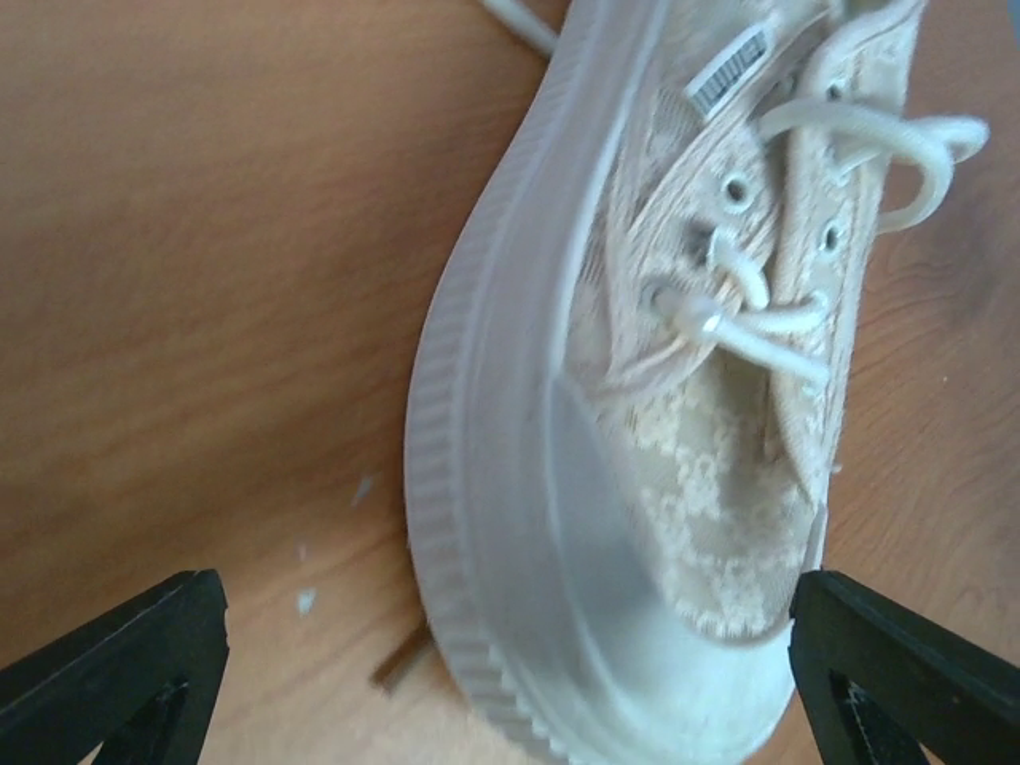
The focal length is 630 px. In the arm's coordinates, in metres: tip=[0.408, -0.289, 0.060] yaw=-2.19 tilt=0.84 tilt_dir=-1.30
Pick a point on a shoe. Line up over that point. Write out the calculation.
Shoe: pixel (628, 383)
Spot straight below the gripper: (434, 591)
Error right in the picture ≈ 0.023 m
Error up in the picture ≈ 0.037 m
Picture right, in the arm's axes = (cos(yaw), sin(yaw)) = (cos(-2.19), sin(-2.19)) = (-0.580, -0.814)
Picture up, in the arm's axes = (-sin(yaw), cos(yaw)) = (0.814, -0.580)
Move = error right × picture right + error up × picture up = 0.023 × (-0.580, -0.814) + 0.037 × (0.814, -0.580) = (0.017, -0.040) m
Target = tip + move = (0.408, -0.289) + (0.017, -0.040) = (0.425, -0.329) m
Length of the move = √(0.017² + (-0.040)²) = 0.043 m
Already lined up (within 0.02 m)? 0.043 ≥ 0.02, so no
